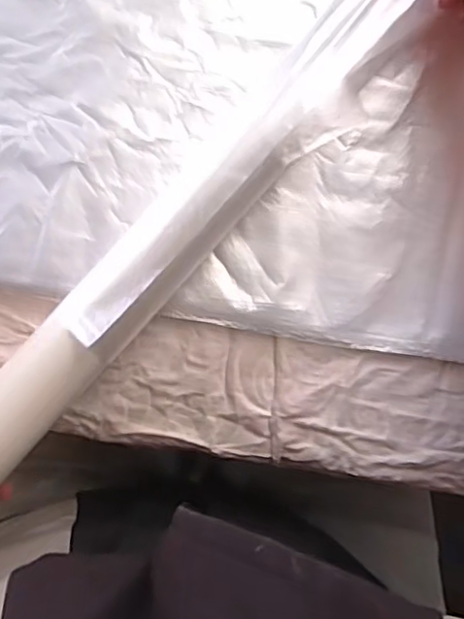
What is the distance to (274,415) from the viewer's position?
1.151 feet

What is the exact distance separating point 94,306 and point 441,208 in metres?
0.205

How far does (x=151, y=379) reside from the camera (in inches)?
13.48

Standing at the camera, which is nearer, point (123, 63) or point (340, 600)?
point (340, 600)

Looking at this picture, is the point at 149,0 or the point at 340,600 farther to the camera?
the point at 149,0

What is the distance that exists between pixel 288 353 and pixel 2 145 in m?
0.200

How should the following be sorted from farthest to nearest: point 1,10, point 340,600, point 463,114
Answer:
point 463,114, point 1,10, point 340,600

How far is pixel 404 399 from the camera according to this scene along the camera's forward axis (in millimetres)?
360

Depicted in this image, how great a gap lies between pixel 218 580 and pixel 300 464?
196mm

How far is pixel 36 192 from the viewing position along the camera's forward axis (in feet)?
1.074

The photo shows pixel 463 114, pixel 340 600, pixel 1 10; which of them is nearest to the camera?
pixel 340 600

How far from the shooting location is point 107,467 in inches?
17.92

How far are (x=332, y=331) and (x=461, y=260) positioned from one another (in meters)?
0.085

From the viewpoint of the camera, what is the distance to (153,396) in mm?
344

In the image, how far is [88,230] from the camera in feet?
1.086

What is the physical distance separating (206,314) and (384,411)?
113 mm

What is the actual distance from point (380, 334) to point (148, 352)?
129 millimetres

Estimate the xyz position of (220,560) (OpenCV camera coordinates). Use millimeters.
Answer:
(-4, 65, 170)

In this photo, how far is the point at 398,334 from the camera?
35.3 cm

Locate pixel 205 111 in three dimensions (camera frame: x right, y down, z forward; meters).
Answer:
(-0.016, -0.116, 0.342)

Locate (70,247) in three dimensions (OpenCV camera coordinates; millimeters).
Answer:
(-91, -36, 331)

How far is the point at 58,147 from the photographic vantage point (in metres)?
0.329

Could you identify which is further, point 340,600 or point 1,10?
point 1,10
